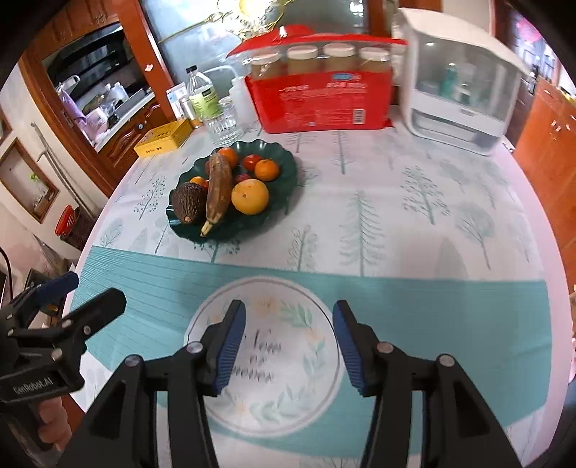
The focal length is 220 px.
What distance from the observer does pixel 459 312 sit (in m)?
0.211

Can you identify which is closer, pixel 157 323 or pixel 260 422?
pixel 260 422

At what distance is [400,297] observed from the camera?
23.9 centimetres

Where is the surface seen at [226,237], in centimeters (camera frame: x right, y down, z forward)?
(-8.8, -1.5, 30.2)

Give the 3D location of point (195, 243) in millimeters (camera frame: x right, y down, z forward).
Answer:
(-136, -6, 299)

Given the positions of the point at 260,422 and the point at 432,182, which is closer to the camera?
the point at 260,422

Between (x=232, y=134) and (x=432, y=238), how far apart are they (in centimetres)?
45.5

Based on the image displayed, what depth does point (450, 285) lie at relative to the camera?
0.230 meters

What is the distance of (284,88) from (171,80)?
0.460 meters

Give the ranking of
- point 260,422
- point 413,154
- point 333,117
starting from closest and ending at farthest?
point 260,422
point 413,154
point 333,117

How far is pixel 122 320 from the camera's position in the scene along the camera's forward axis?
11.08 inches

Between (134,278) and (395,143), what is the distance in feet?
1.860

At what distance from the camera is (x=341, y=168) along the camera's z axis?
1.182 feet

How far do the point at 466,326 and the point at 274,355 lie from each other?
246 millimetres

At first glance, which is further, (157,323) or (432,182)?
(432,182)

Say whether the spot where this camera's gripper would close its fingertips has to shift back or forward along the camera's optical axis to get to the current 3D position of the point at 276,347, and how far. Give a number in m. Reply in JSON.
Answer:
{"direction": "forward", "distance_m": 0.107}

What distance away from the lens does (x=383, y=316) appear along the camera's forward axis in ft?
0.765

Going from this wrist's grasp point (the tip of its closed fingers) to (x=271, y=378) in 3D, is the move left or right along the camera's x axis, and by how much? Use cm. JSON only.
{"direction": "left", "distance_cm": 2.1}

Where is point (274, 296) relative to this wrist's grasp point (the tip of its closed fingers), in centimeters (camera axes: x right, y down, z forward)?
(-1.9, 2.4, 14.0)

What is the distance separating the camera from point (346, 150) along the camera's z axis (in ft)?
1.259

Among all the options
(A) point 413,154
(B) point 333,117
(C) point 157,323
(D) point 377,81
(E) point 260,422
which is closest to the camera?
(E) point 260,422

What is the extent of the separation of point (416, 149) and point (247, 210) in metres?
0.356

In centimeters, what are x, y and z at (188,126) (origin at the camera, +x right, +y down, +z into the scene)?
(-29.9, -35.9, 53.1)

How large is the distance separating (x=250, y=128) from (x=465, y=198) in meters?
0.501

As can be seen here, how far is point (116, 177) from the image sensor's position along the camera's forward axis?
1.014 m

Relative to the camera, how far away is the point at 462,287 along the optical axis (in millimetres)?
224

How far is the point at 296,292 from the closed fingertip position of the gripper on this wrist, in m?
0.139
